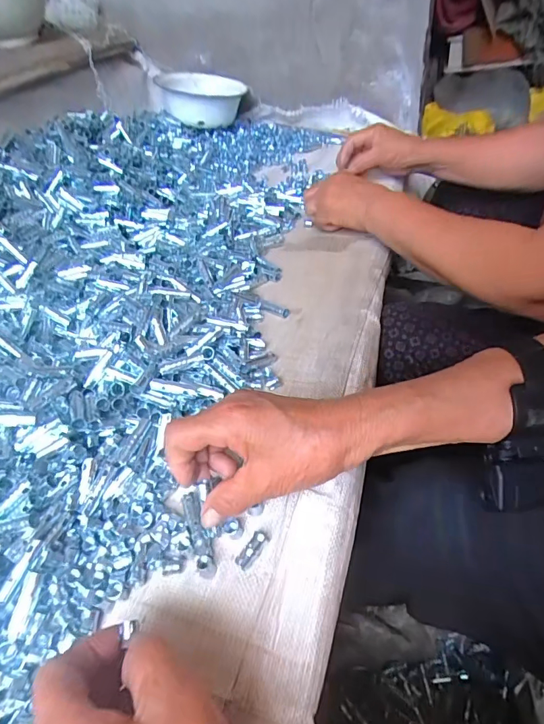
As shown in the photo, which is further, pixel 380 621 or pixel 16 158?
pixel 16 158

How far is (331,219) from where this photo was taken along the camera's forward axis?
0.562 metres

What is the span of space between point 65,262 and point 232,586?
463 millimetres

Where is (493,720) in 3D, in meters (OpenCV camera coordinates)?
(0.249, 0.403, 0.491)

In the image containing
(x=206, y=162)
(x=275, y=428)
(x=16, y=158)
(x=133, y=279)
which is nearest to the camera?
(x=275, y=428)

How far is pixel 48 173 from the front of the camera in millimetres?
637

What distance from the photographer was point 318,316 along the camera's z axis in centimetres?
45.8

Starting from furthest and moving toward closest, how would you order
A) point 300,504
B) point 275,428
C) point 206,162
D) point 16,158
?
point 206,162 > point 16,158 > point 300,504 > point 275,428

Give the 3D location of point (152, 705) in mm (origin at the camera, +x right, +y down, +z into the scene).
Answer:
(-49, 141, 178)

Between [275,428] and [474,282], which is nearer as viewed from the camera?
[275,428]

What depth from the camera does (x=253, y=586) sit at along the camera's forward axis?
0.277 m

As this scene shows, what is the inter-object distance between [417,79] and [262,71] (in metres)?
0.360

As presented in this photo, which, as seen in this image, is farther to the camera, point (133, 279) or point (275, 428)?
point (133, 279)

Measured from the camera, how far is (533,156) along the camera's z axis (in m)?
0.625

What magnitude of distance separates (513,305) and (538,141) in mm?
363

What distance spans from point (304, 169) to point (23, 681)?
0.775m

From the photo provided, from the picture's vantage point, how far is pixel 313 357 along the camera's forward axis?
41.8 centimetres

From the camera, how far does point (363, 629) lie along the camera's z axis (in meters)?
0.506

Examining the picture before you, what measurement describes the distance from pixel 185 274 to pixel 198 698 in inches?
16.17

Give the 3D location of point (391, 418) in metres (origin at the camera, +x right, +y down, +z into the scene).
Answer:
(0.074, 0.035, 0.270)

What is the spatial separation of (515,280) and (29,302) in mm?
511

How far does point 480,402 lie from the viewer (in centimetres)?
27.4

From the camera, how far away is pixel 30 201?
0.600 metres
